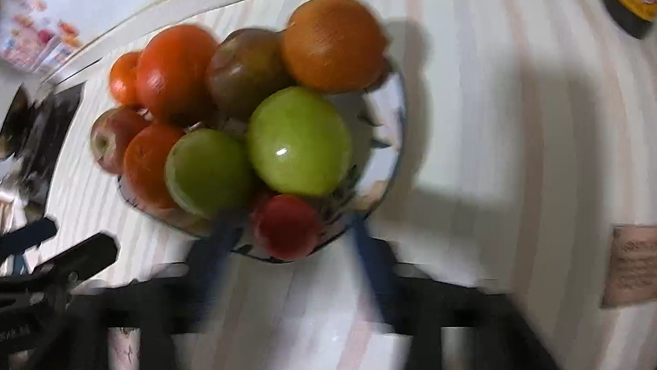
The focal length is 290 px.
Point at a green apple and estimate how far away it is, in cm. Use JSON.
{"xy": [297, 134], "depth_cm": 13.0}
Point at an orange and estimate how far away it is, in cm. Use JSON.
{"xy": [333, 44], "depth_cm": 12.4}
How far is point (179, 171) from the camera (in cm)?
14.3
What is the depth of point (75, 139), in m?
0.433
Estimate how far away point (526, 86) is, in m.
0.129
